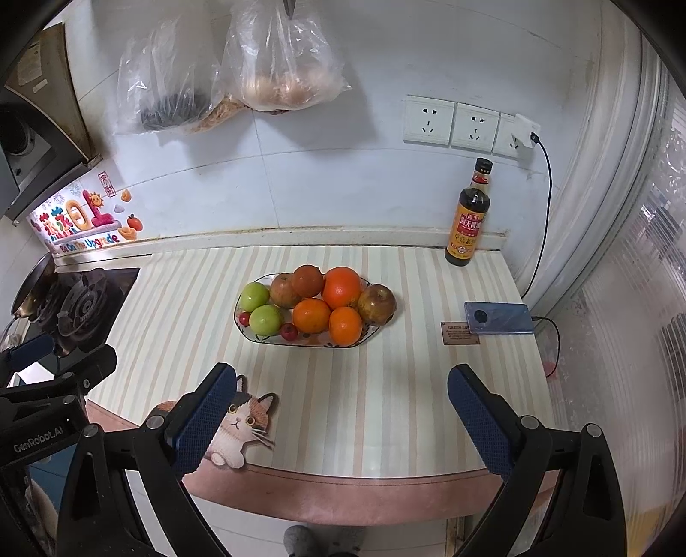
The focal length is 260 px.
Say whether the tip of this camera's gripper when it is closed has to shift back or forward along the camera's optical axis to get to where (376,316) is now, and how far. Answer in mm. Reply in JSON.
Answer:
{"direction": "forward", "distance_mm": 275}

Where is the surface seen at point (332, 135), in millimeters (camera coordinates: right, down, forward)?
(-16, -274, 407)

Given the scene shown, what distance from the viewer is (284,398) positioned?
0.395 meters

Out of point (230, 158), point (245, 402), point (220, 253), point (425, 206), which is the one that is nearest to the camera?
point (245, 402)

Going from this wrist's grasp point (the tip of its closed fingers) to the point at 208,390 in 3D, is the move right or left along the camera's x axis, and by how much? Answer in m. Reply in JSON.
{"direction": "left", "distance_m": 0.051}

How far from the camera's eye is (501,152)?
38.5cm

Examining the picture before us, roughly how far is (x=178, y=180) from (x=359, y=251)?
450mm

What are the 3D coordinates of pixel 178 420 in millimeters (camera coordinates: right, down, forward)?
(-54, 43, 69)

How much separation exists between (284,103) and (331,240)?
1.142 feet

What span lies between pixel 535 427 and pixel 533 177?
1.859 feet

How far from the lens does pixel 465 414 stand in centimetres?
9.1

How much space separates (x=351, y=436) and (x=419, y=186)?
46.4cm

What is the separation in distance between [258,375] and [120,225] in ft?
2.075

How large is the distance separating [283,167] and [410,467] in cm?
56.0

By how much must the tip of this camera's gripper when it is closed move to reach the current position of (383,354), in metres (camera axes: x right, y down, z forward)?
(0.070, 0.069, 0.307)

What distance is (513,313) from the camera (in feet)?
1.509

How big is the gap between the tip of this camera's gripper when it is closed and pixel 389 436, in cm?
29.4

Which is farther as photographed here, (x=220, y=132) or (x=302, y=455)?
(x=220, y=132)

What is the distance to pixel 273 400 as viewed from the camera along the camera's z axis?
39.3 cm

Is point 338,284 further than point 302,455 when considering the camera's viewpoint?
Yes

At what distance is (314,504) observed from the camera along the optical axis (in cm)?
28.9

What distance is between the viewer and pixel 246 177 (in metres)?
0.481

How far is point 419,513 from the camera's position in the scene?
0.886 feet

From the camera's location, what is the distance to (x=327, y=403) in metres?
0.389

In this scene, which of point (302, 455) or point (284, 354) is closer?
point (302, 455)

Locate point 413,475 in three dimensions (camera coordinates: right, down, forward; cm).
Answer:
(10.6, 26.8, 30.9)

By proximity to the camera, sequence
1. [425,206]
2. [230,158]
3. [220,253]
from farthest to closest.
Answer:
[220,253]
[425,206]
[230,158]
